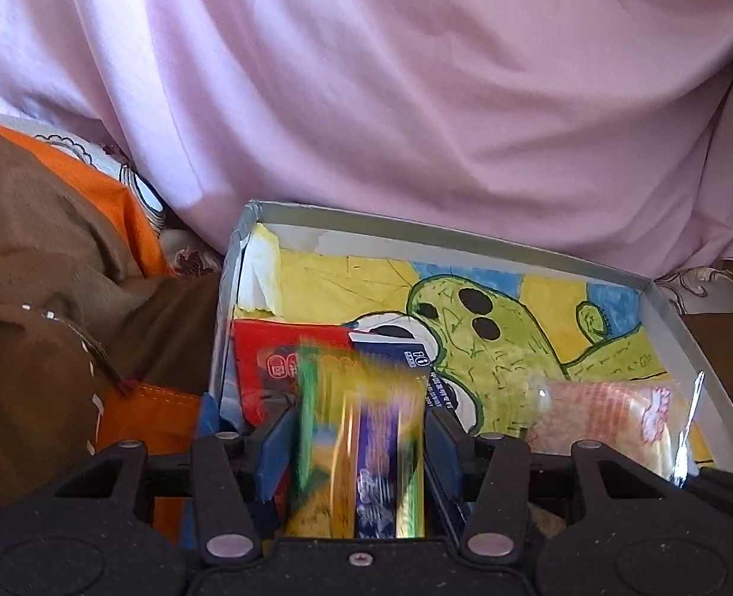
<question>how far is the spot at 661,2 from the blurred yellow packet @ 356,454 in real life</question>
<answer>46.0 cm</answer>
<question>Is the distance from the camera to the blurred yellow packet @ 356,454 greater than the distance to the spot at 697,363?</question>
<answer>no</answer>
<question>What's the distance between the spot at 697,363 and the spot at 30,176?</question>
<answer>44.8 cm</answer>
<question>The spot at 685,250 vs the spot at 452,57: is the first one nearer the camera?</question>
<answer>no</answer>
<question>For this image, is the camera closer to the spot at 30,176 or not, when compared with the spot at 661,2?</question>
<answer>yes</answer>
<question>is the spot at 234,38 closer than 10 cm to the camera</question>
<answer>no</answer>
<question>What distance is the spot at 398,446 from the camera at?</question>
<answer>13.0 cm</answer>
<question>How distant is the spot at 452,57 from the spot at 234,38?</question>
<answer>14.0 cm</answer>
